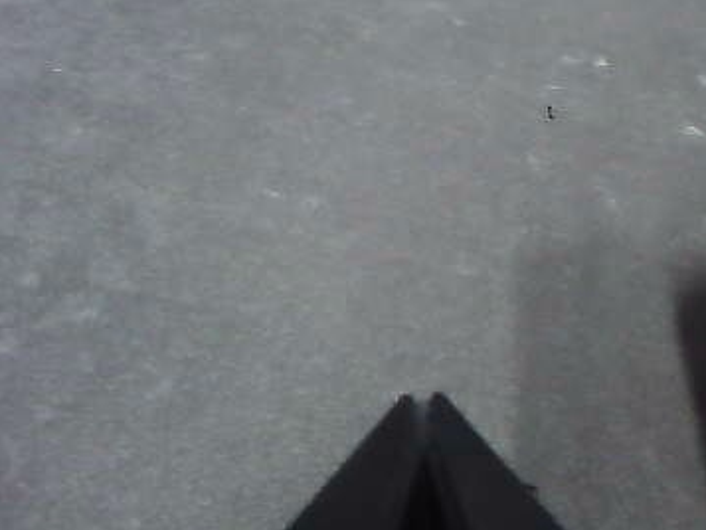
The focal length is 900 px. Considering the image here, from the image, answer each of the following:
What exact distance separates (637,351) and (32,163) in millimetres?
254

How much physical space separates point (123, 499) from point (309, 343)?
0.082m

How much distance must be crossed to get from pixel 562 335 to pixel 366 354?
7.6cm

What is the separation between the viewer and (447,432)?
115 millimetres

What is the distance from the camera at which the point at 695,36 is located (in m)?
0.592

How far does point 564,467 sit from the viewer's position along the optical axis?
0.281 m

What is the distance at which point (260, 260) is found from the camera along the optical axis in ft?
1.143

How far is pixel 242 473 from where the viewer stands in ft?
0.882

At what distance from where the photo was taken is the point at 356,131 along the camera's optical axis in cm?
43.6

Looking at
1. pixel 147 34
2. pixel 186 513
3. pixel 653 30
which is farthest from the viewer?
pixel 653 30

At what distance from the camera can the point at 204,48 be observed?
1.597 feet

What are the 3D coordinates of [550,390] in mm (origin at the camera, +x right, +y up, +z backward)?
(68, -43, -308)

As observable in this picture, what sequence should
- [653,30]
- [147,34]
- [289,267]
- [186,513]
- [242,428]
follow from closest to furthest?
[186,513], [242,428], [289,267], [147,34], [653,30]

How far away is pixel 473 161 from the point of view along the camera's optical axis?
425 millimetres

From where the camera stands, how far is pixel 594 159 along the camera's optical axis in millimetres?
440

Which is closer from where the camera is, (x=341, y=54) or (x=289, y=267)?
(x=289, y=267)

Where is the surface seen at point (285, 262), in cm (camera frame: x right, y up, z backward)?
(-2.6, 0.1, -34.9)

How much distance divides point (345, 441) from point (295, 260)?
0.092 meters

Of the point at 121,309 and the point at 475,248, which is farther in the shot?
the point at 475,248

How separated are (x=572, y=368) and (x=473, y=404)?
0.141 ft

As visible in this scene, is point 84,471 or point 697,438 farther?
point 697,438

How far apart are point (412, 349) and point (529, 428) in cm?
5.0

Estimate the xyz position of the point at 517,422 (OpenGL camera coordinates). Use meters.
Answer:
(0.054, -0.051, -0.295)
